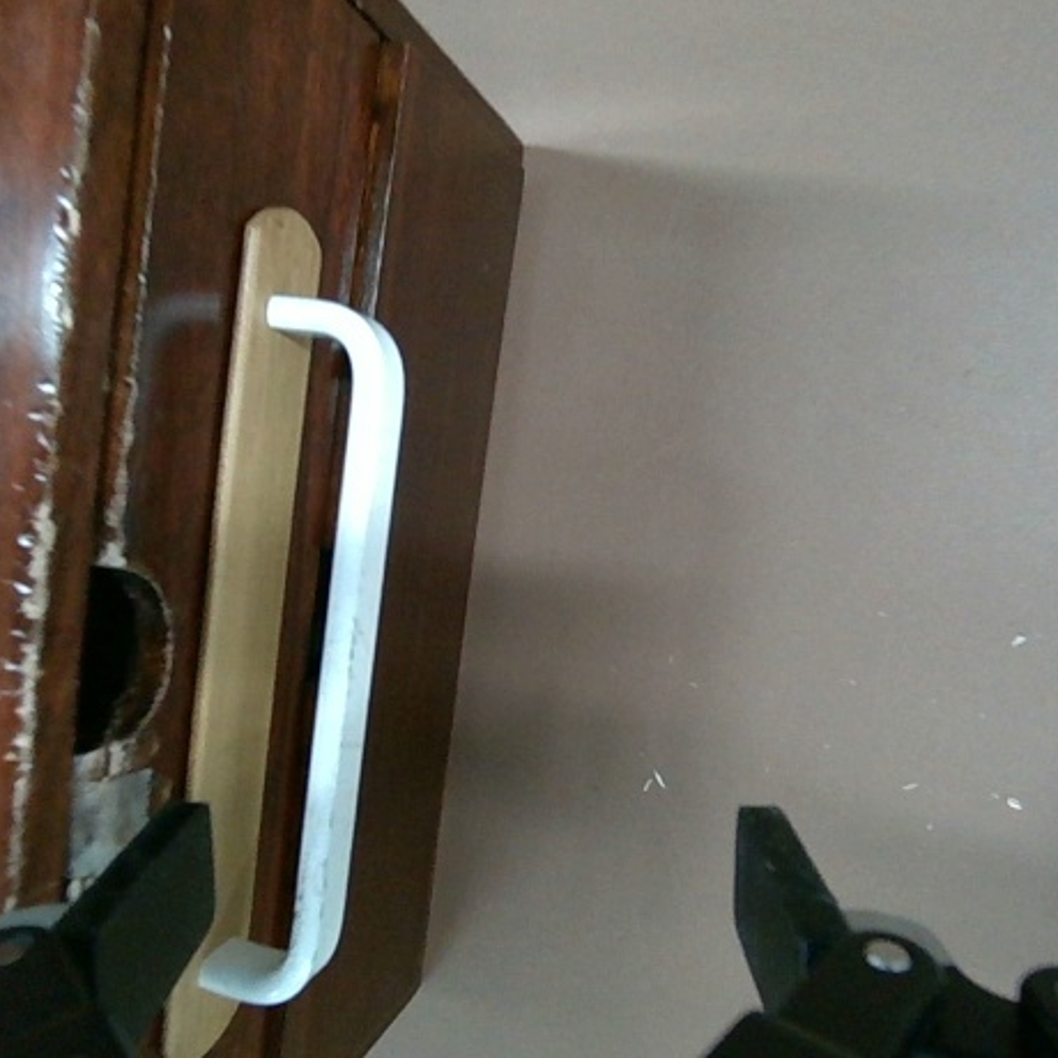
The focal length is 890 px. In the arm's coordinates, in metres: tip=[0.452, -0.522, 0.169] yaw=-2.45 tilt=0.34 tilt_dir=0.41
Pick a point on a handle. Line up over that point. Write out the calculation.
Handle: pixel (249, 971)
Going straight down, the gripper lands at: (654, 682)
Offset right in the image ≈ -0.068 m
Offset up in the image ≈ -0.045 m
Image right, in the arm's axes = (cos(yaw), sin(yaw)) = (cos(-2.45), sin(-2.45)) = (-0.770, -0.638)
Image up, in the arm's axes = (-sin(yaw), cos(yaw)) = (0.638, -0.770)
Move = offset right × image right + offset up × image up = -0.068 × (-0.770, -0.638) + (-0.045) × (0.638, -0.770) = (0.024, 0.078) m
New position = tip + move = (0.452, -0.522) + (0.024, 0.078) = (0.476, -0.444) m
Distance to move = √(0.024² + 0.078²) = 0.082 m
Lined up already (within 0.02 m)? 0.082 ≥ 0.02, so no
